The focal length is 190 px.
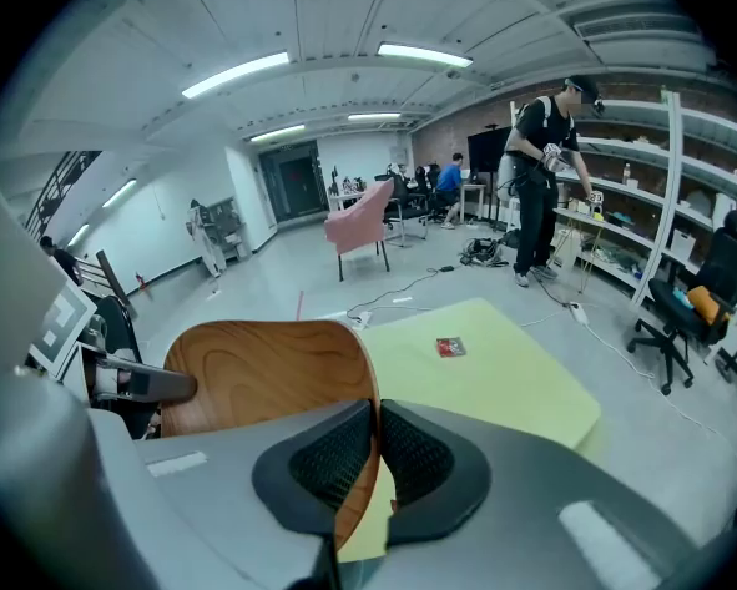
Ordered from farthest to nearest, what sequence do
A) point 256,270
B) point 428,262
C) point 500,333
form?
point 256,270 > point 428,262 > point 500,333

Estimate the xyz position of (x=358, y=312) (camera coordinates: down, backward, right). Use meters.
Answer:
(0.127, -1.365, -0.073)

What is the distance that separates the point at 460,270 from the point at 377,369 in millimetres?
1603

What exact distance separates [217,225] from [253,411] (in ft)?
14.356

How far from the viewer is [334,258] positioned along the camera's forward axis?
2.462 meters

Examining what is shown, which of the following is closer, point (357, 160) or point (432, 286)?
point (432, 286)

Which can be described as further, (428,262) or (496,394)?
(428,262)

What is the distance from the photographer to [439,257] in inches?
79.05

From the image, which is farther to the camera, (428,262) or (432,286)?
(428,262)

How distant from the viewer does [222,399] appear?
0.574 ft

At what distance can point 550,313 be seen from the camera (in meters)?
0.996

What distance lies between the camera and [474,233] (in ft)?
8.719

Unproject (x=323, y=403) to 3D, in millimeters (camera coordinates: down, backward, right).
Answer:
(93, -147, -40)

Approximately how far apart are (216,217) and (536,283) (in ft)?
16.491

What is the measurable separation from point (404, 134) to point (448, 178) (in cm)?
297.9

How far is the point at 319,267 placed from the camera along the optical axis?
2280mm

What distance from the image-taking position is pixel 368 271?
1.955m

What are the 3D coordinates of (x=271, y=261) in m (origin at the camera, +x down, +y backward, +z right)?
(-0.573, -2.967, -1.620)

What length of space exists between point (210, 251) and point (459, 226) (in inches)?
174.45

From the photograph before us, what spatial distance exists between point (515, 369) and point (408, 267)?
1616 millimetres

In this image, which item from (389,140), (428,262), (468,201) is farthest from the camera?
(389,140)

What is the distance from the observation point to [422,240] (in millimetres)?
2624

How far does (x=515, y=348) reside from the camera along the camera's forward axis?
39.3 cm
